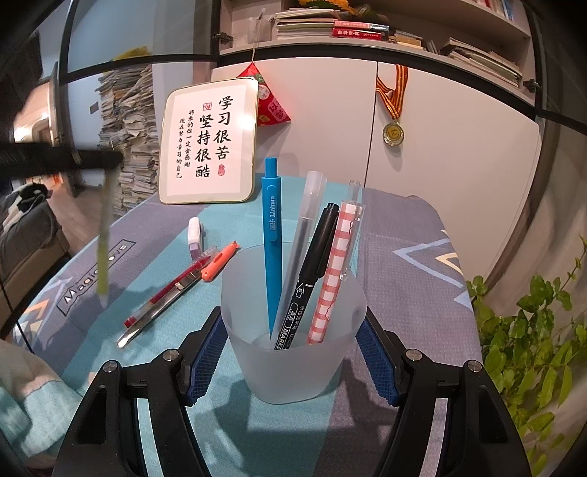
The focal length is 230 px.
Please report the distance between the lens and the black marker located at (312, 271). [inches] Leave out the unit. 5
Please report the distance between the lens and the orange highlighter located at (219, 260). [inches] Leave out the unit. 10
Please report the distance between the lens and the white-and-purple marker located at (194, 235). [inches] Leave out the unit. 10
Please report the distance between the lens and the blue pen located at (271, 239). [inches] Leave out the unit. 5
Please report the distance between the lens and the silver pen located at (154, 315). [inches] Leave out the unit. 7
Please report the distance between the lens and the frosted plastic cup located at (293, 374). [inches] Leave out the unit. 4
